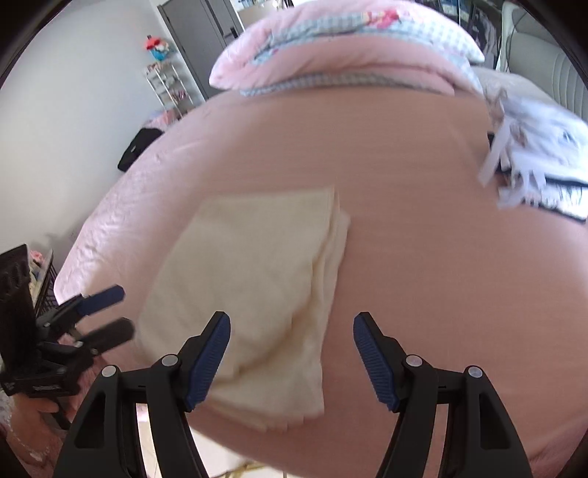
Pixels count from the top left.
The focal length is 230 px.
What is the depth separation between the surface at (292, 314) and the surface at (334, 310), the farther of the two?
Answer:
2.9 centimeters.
What's the camera-distance offset of the surface at (328, 281) beyond the surface at (330, 409)?
a) 10.8 centimeters
b) 5.3 centimeters
c) 45.0 centimeters
d) 22.1 centimeters
Answer:
b
How much further from the camera does the surface at (151, 231) appear to be than the surface at (238, 241)?
a) 37.8 centimeters
b) 23.8 centimeters
c) 14.9 centimeters
d) 60.1 centimeters
Answer:
c
the camera and the surface at (384, 128) more than 20 centimeters apart?
a) Yes
b) No
Answer:
a
Work out how far the surface at (151, 231) is from the surface at (238, 241).
a) 99.6 centimeters
b) 26.2 centimeters
c) 63.8 centimeters
d) 40.8 centimeters
Answer:
b
